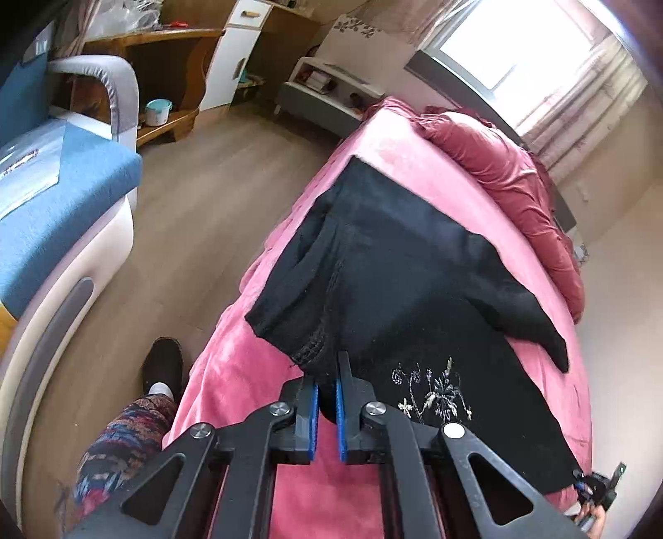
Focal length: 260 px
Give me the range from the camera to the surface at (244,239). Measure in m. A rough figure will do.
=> 0.79 metres or so.
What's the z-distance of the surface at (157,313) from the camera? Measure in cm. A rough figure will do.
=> I'd estimate 54 centimetres.
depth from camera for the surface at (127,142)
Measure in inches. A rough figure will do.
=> About 14 inches from the camera.
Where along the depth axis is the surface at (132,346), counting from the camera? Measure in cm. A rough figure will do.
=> That's 47 centimetres.
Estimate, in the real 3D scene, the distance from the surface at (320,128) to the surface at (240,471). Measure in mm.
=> My estimate is 1775 millimetres.
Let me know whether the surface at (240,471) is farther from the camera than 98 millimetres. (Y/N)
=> N
